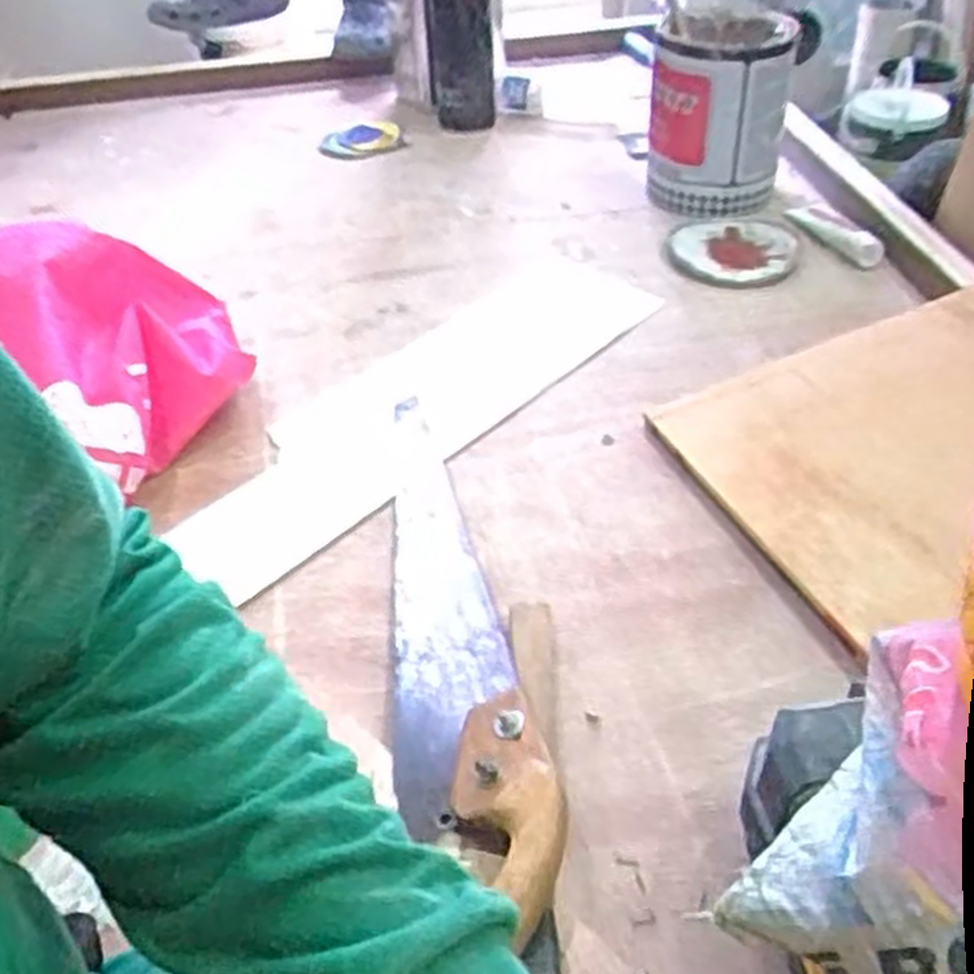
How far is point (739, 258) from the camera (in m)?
1.181
